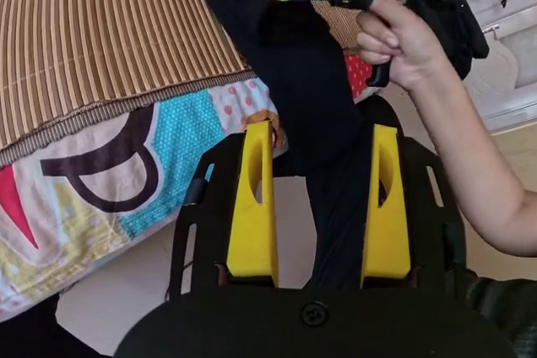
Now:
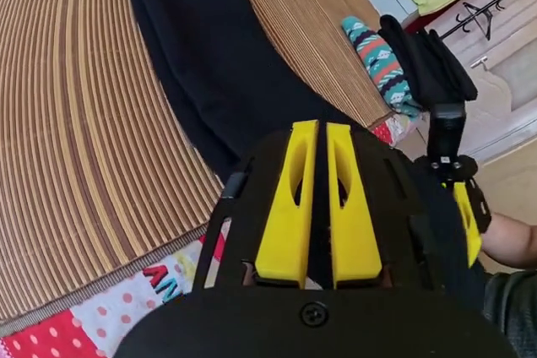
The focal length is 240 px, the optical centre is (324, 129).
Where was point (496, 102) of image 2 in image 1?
[499, 75]
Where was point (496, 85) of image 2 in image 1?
[504, 57]
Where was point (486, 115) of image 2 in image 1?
[486, 86]
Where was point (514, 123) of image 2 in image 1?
[515, 102]
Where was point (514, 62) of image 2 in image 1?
[527, 37]
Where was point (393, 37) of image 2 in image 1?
out of view
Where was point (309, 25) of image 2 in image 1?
out of view
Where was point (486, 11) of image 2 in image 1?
out of view
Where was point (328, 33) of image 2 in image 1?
out of view
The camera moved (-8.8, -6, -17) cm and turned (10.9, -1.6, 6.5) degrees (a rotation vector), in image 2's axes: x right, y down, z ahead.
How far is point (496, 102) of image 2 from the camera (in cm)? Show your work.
Match in image 1: (499, 75)
Lens distortion: too large to triangulate
Depth ~ 216.8 cm
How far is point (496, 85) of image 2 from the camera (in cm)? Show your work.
Match in image 1: (504, 57)
Lens distortion: too large to triangulate
Depth ~ 209.9 cm
